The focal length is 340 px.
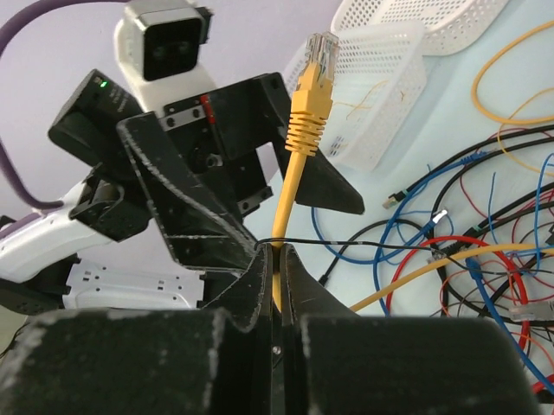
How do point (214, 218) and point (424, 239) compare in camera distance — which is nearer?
point (214, 218)

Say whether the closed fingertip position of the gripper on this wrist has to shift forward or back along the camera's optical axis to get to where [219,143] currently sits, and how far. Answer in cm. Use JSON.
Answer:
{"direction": "forward", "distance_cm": 9.3}

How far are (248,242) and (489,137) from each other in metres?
0.427

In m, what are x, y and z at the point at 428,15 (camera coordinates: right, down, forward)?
(0.286, -0.378, 0.649)

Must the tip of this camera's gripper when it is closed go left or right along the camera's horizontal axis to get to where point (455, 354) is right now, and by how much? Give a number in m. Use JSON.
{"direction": "right", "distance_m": 0.017}

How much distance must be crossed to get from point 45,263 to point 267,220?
448 mm

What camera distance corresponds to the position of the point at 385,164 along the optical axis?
577 mm

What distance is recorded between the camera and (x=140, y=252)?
0.816 m

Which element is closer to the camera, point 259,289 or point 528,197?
point 259,289

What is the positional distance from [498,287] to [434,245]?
9.1 cm

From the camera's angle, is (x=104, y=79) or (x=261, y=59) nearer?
(x=104, y=79)

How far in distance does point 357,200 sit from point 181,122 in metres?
0.128

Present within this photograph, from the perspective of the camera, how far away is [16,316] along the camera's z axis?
64.3 cm

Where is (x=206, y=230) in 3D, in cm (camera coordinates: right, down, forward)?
(-4.5, 1.3, 20.7)

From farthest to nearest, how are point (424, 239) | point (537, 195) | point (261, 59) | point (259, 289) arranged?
1. point (261, 59)
2. point (424, 239)
3. point (537, 195)
4. point (259, 289)

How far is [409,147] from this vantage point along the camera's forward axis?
1.824 ft

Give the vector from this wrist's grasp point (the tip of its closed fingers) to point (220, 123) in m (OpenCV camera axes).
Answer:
(-0.041, -0.078, 0.088)

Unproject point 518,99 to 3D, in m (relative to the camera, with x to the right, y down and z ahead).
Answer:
(0.321, -0.149, 0.452)

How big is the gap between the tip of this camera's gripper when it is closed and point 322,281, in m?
0.432

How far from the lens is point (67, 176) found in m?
0.680

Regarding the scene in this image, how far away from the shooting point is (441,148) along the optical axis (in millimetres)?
509

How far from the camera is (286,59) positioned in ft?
2.521

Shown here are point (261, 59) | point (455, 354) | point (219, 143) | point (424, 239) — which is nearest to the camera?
point (455, 354)

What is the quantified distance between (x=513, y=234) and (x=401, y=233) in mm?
145

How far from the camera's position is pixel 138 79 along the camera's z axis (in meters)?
0.218

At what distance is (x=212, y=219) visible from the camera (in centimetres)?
19.2

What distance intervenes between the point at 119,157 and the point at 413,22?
47.9cm
